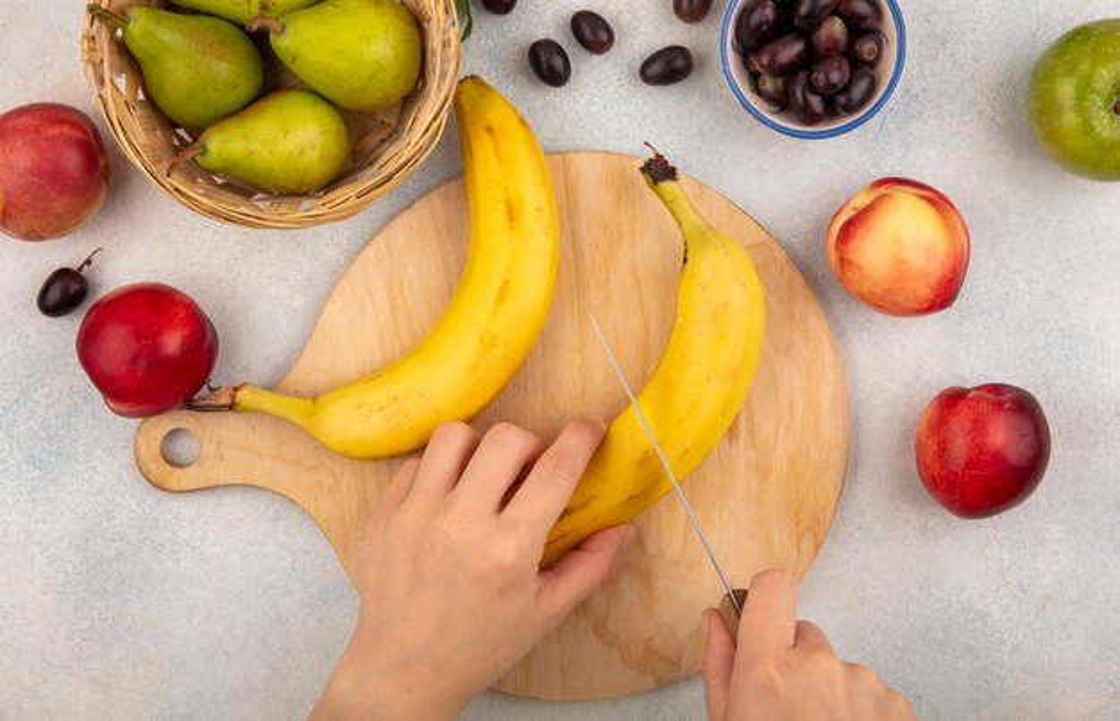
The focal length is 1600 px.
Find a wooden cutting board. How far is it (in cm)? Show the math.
Location: (555, 389)
Endpoints: (147, 421), (845, 458)
Span in the image = √((845 - 147)² + (458 - 421)²) = 699 px
True span ≈ 33.9 cm
Distance from the camera = focal length × true span / span in the image = 1600 × 33.9 / 699 = 77.6 cm
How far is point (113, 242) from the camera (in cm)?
81.0
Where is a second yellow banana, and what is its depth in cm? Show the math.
Location: (466, 321)
Endpoints: (351, 457), (544, 160)
Span in the image = √((544 - 351)² + (457 - 160)²) = 354 px
True span ≈ 16.5 cm
Distance from the camera = focal length × true span / span in the image = 1600 × 16.5 / 354 = 74.6 cm
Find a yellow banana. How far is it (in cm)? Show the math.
Location: (675, 380)
Endpoints: (550, 562), (732, 240)
Span in the image = √((732 - 550)² + (562 - 240)²) = 370 px
True span ≈ 16.9 cm
Distance from the camera = focal length × true span / span in the image = 1600 × 16.9 / 370 = 73.1 cm
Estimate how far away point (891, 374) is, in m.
0.800
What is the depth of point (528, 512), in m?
0.717
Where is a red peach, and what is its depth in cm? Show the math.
Location: (900, 247)
Endpoints: (841, 208), (959, 288)
Span in the image = √((959 - 841)² + (288 - 208)²) = 143 px
True span ≈ 6.7 cm
Distance from the camera = focal length × true span / span in the image = 1600 × 6.7 / 143 = 75.0 cm
